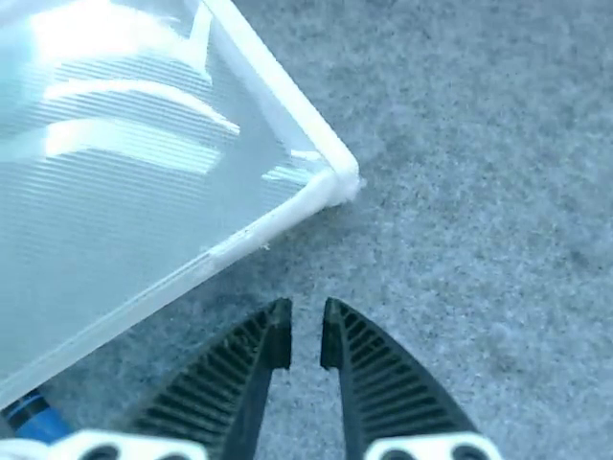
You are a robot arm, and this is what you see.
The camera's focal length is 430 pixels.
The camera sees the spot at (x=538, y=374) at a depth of 0.16 meters.
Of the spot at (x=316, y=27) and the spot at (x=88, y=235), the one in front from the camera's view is the spot at (x=88, y=235).
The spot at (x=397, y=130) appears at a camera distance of 0.18 meters.
